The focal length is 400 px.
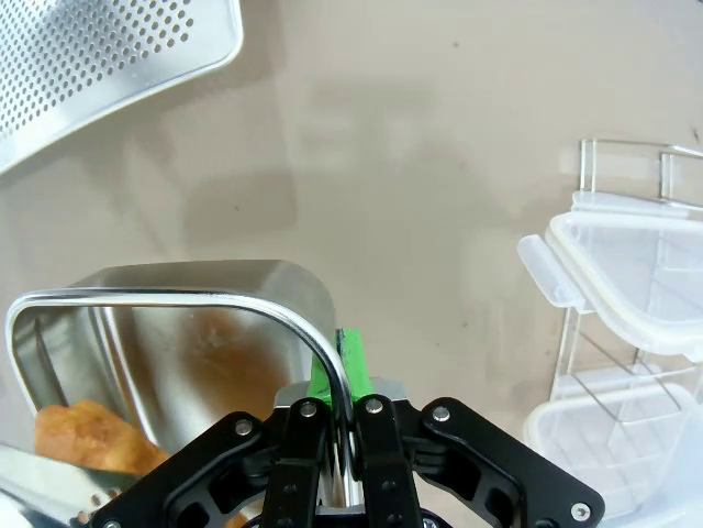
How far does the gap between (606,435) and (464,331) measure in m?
0.191

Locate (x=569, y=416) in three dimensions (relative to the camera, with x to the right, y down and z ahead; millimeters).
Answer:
(186, 127, 300)

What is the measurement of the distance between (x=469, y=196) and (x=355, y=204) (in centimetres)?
8.3

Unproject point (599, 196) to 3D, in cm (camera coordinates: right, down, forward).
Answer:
(19.4, -6.0, 27.5)

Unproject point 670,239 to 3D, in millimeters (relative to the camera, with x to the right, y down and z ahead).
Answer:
(271, -28, 268)

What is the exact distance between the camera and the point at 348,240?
11.33 inches

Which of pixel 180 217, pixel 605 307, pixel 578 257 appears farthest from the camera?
pixel 180 217

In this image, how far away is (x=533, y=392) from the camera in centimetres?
31.3

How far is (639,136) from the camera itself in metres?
0.264

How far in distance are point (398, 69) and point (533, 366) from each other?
259 mm

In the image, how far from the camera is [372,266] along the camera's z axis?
29.2 centimetres

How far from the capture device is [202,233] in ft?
0.947

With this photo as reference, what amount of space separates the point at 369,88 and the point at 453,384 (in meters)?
0.237

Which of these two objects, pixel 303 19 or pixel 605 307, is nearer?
pixel 605 307

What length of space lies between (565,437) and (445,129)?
27.9cm

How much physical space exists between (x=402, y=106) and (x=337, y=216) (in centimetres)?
9.2

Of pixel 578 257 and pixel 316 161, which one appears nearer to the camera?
pixel 578 257

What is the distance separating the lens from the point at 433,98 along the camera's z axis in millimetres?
265

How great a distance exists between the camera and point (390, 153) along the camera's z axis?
0.274 m

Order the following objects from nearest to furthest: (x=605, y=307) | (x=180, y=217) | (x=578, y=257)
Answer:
(x=605, y=307) < (x=578, y=257) < (x=180, y=217)

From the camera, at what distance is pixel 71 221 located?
0.290 m

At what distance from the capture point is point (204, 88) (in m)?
0.265

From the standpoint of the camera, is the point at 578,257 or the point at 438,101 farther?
the point at 438,101
